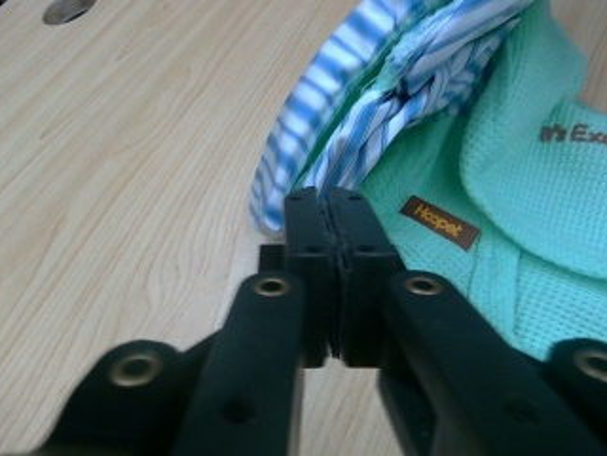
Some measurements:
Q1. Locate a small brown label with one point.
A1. x=441, y=223

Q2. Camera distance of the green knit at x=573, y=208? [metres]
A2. 0.159 metres

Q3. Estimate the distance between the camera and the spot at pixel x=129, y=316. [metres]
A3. 0.176 metres

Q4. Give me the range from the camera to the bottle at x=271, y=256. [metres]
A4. I don't see any bottle in this image.

